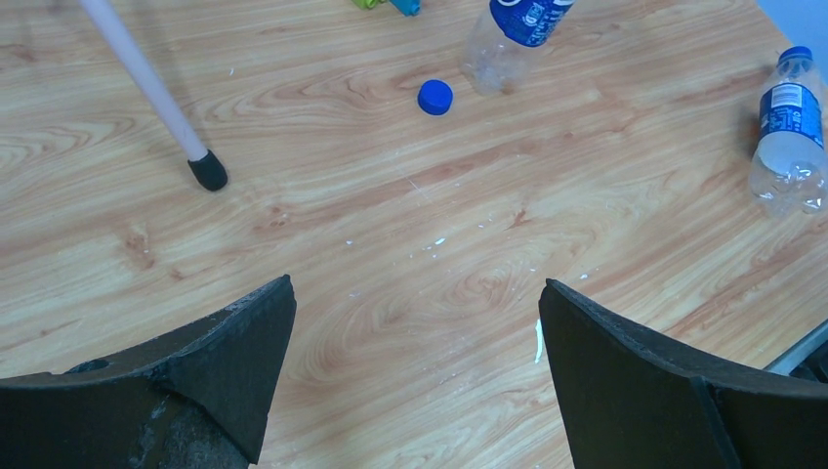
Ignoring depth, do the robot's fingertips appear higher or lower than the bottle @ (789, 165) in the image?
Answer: lower
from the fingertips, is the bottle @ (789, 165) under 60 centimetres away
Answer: yes
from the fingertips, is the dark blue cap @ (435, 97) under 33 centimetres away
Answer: yes
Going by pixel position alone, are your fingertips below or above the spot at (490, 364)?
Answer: above
